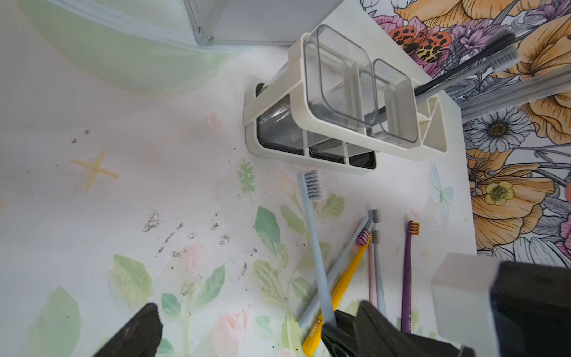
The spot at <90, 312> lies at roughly 16.1 cm from the camera.
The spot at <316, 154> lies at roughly 31.9 cm from the camera.
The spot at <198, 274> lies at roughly 21.5 cm from the camera.
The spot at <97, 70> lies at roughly 19.2 cm from the camera.
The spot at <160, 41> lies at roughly 23.2 cm from the camera.
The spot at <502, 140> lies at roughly 72.9 cm from the camera.
